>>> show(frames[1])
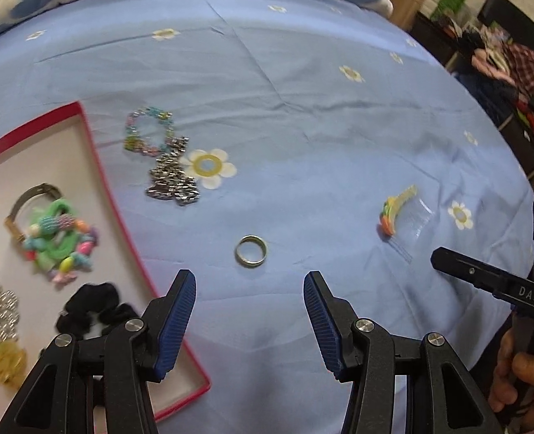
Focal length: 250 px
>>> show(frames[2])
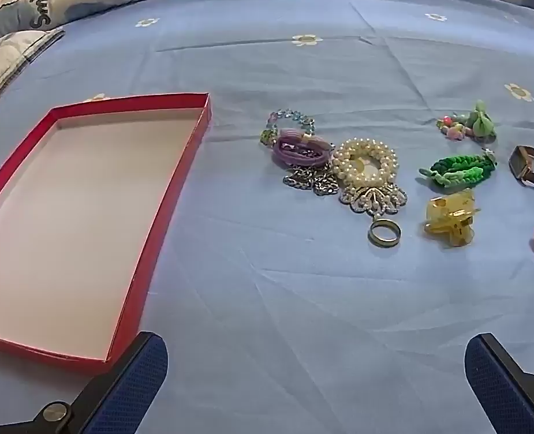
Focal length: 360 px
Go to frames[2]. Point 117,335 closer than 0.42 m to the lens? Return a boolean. True
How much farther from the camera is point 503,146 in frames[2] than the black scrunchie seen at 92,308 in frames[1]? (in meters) 0.195 m.
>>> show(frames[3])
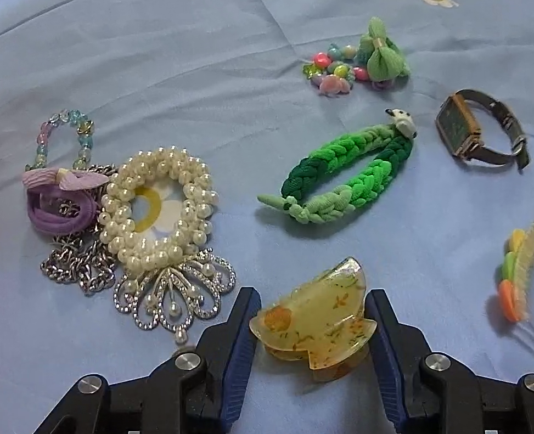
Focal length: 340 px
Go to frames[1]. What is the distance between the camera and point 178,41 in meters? 0.316 m.
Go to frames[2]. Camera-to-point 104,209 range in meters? 0.282 m.
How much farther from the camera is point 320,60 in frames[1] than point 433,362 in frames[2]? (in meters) 0.207 m.
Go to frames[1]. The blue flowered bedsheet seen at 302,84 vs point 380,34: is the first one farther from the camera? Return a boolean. False
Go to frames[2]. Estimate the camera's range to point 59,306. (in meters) 0.218 m.
